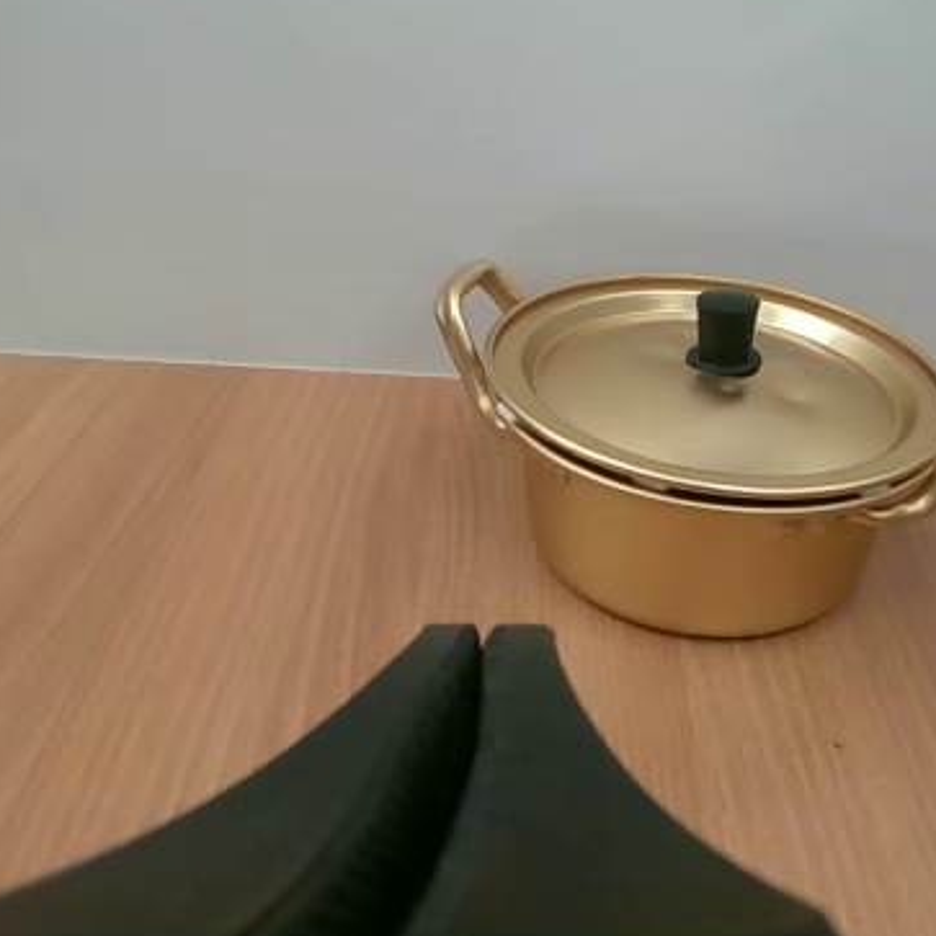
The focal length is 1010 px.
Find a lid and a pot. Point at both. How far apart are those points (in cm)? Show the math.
Lid: pixel (700, 385), depth ~ 34.6 cm
Pot: pixel (723, 437), depth ~ 32.1 cm
Offset in the image plane ~ 1.8 cm
Depth offset = 34.6 - 32.1 = 2.5 cm
Straight-line distance = sqrt(offset in the image plane**2 + depth offset**2) = sqrt(1.8**2 + 2.5**2) = 3.1 cm
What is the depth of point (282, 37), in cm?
42.2
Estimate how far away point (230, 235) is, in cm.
46.4
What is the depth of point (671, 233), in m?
0.472
